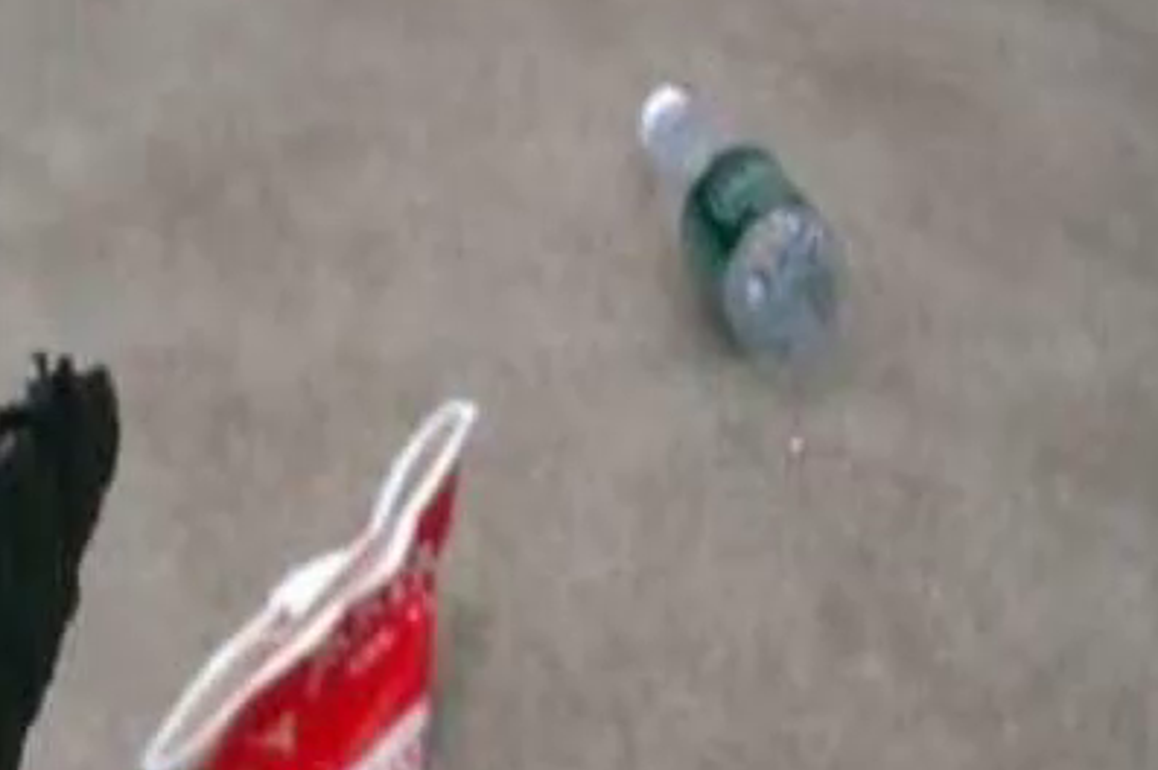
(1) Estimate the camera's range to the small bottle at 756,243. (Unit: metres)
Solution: 0.668 metres.
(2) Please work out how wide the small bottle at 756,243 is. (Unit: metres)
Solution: 0.058 metres.
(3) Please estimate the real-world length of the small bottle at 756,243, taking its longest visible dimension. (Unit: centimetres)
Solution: 16.3 centimetres.
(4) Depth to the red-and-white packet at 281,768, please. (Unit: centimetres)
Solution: 48.9 centimetres.
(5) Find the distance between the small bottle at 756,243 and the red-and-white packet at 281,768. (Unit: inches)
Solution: 11.8 inches.
